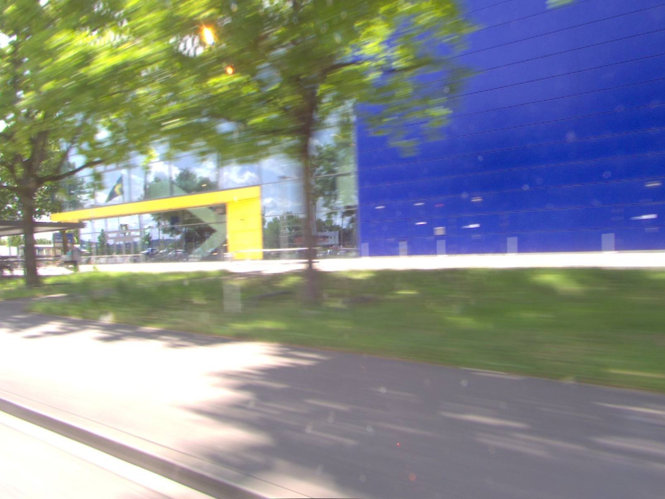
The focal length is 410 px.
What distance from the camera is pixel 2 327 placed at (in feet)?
24.9

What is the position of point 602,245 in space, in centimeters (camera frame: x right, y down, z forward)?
(1257, -18, 1977)

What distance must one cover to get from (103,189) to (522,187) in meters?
19.4

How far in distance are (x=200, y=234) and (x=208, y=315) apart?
48.5m

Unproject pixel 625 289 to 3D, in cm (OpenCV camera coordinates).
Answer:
(604, 80, 874)

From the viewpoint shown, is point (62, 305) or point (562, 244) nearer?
point (62, 305)

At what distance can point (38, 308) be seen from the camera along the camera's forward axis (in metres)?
9.46

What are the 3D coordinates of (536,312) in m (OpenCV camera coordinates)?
(3.57, 1.06, 7.34)

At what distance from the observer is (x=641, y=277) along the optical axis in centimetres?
922

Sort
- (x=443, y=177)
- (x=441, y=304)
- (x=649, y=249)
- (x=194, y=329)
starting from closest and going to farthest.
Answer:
(x=194, y=329) → (x=441, y=304) → (x=649, y=249) → (x=443, y=177)

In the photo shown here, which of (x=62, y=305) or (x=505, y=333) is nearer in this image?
(x=505, y=333)

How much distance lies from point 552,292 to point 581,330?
2833mm

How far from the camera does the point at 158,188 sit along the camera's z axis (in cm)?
4785

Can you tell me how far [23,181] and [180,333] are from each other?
37.9ft

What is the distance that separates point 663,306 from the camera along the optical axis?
7.05 meters

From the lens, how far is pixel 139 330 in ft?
23.7

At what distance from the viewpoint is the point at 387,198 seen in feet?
80.5

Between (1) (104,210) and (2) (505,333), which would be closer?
(2) (505,333)

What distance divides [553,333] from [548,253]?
16.6 m

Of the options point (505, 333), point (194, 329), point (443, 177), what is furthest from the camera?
point (443, 177)

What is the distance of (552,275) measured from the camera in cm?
976

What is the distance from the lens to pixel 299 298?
9.03m

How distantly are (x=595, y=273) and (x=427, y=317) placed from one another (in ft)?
16.3
